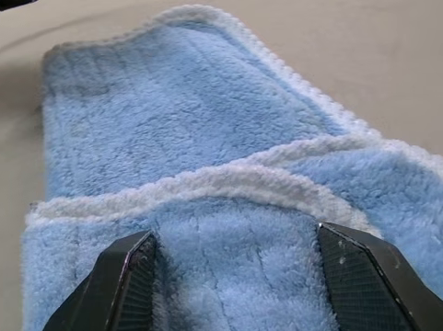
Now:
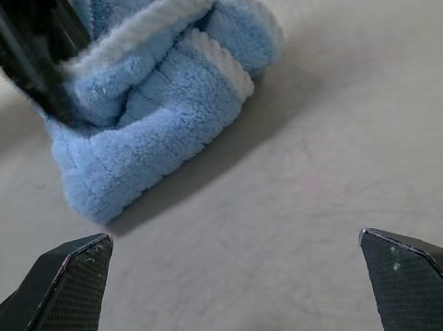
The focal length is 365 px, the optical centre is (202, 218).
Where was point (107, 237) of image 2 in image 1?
on the gripper
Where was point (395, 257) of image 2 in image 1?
on the gripper
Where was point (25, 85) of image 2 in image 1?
moved
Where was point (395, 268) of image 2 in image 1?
on the gripper
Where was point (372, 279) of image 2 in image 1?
on the gripper
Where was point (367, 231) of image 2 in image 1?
on the gripper
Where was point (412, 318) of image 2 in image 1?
on the gripper
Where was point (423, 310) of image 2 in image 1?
on the gripper
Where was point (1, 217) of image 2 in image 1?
out of view
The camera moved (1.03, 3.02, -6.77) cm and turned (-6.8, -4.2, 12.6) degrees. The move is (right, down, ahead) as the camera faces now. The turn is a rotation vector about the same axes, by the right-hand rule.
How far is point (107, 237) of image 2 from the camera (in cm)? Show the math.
Match in image 1: it moves with the camera, so can't triangulate
Depth by eye: about 10.1 cm
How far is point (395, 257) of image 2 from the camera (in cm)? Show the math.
Match in image 1: it moves with the camera, so can't triangulate
Depth by eye: about 8.4 cm
